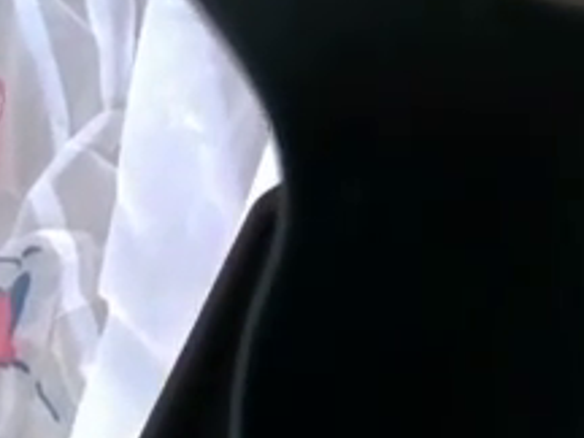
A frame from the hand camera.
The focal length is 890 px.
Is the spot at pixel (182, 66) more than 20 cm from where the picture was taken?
Yes.

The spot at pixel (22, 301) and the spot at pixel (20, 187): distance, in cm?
4.1 cm or so.

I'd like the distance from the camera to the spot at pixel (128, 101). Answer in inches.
It's about 11.6 in away.

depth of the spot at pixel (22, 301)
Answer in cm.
Looks like 32.3 cm.

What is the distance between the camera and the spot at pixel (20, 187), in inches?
I'd estimate 12.9 in.

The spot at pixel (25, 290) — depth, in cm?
I'd say 32.1 cm.

